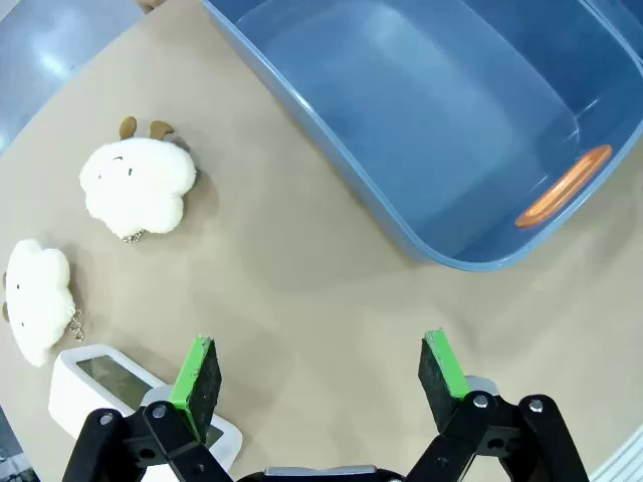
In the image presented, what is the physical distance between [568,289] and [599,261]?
0.038 metres

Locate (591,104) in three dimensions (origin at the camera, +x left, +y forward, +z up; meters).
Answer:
(-0.202, 0.204, 0.106)

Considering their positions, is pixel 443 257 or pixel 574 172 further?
pixel 574 172

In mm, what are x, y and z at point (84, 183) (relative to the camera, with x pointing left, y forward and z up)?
(190, 247, 51)

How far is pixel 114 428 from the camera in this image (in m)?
0.081

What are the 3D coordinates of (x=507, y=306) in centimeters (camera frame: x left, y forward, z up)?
(-12.9, 22.8, -4.2)

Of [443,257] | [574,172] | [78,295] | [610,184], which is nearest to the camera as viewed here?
[443,257]

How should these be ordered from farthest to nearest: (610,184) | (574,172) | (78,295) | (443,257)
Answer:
(78,295) → (610,184) → (574,172) → (443,257)

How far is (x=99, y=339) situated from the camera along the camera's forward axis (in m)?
0.256

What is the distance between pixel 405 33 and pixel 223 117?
16.0 cm

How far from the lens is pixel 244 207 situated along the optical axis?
0.255m

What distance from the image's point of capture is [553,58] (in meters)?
0.209

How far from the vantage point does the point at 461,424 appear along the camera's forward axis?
8.5 centimetres

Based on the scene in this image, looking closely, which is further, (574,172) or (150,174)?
(150,174)

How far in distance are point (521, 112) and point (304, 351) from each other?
237 millimetres

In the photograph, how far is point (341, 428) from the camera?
9.06 inches

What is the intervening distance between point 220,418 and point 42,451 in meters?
0.234

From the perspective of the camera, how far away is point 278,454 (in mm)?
232

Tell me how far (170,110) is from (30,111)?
1.791 metres

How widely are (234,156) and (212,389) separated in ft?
0.597

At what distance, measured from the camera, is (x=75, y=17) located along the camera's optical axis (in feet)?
4.501

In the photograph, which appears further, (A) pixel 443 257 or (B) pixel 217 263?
(B) pixel 217 263

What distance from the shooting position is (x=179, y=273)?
25.5 cm
